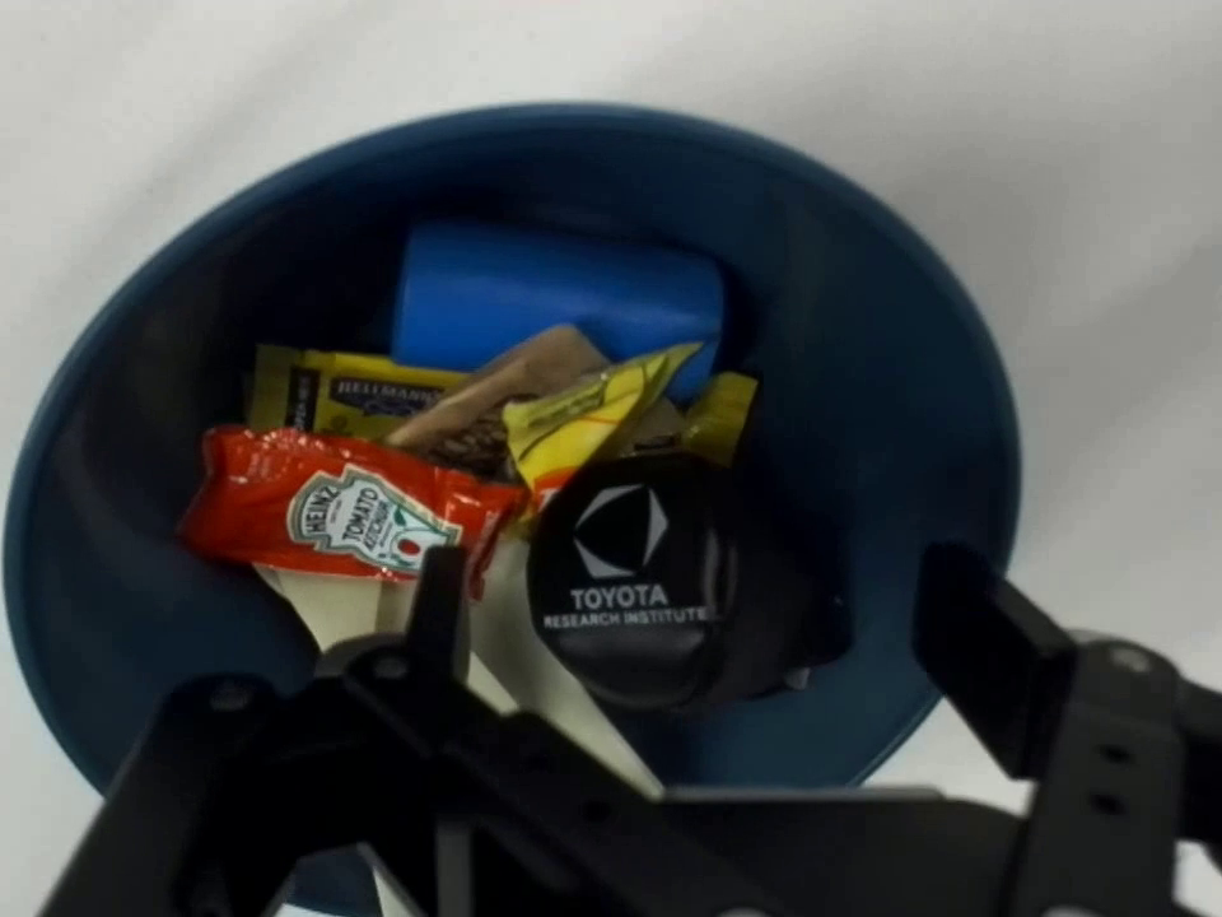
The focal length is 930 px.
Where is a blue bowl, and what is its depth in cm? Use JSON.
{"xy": [878, 454], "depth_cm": 18.3}
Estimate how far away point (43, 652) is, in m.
0.15
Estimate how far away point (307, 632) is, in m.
0.21
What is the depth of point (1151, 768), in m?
0.09
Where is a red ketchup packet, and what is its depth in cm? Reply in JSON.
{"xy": [318, 504], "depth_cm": 17.8}
